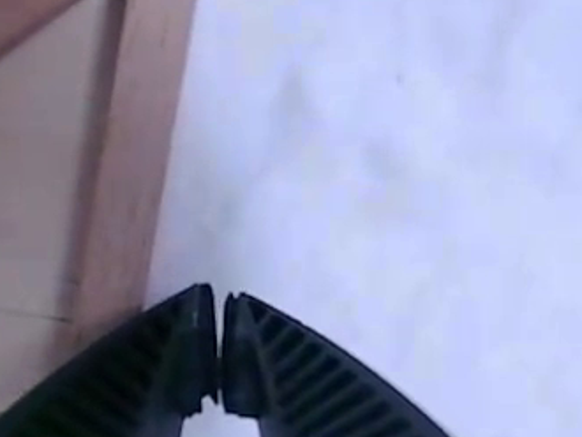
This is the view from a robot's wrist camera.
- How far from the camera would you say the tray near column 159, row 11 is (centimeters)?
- 11.6 cm.
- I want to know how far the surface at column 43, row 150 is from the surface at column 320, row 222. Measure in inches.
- 1.8 in.
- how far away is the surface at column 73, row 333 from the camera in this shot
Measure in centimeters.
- 12.9 cm.
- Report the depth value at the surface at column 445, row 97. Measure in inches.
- 5.1 in.
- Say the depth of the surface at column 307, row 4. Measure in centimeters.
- 12.4 cm.
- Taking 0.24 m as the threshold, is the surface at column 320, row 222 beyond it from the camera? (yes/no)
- No.
